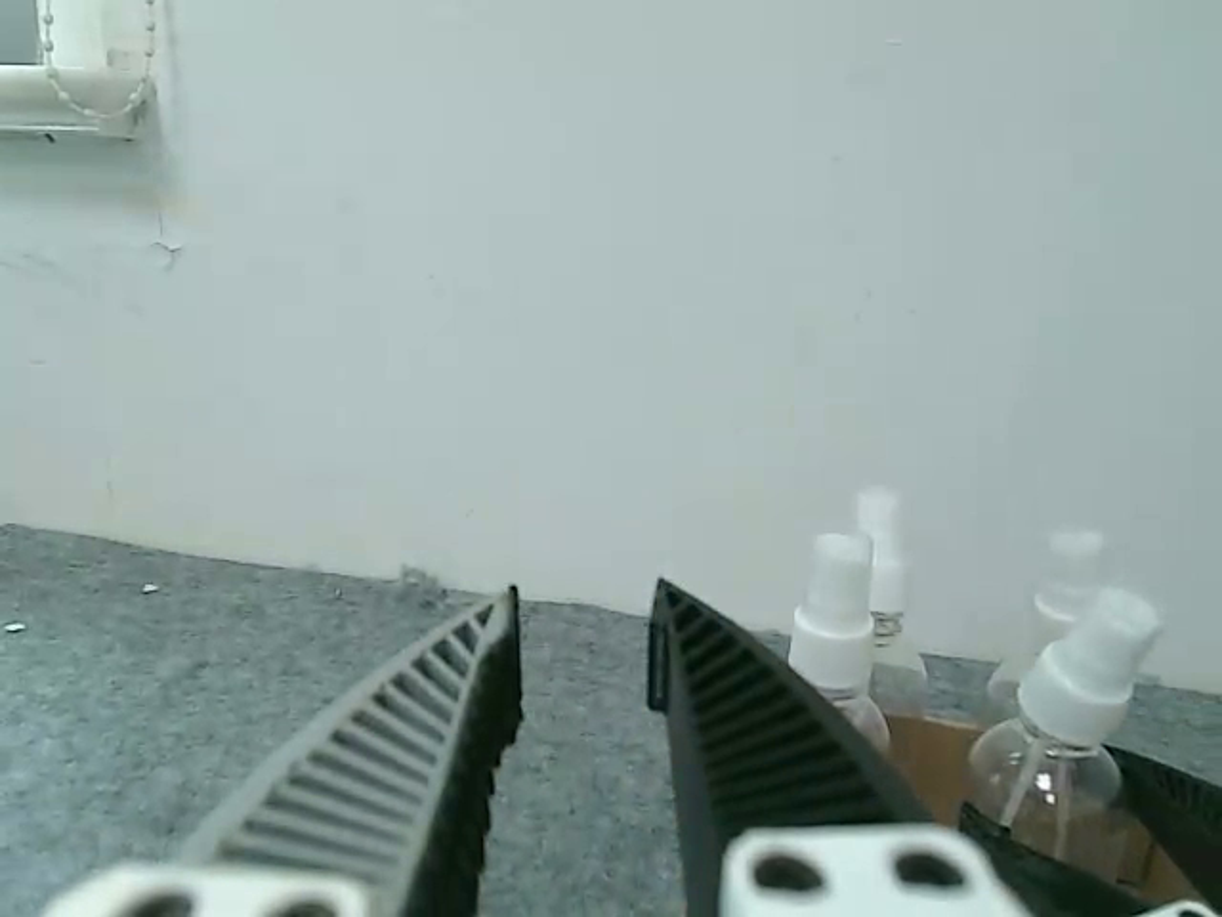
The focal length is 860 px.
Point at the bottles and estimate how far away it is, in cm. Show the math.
Position in the image: (835, 612)
Edge pixels: (789, 647), (873, 640)
Apparent size = √((873 − 789)² + (647 − 640)²) = 84 px
True size ≈ 2.3 cm
Distance = focal length × true size / apparent size = 860 × 2.3 / 84 = 23.5 cm
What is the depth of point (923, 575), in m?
0.476
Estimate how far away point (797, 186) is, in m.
0.431
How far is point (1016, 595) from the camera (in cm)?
47.0
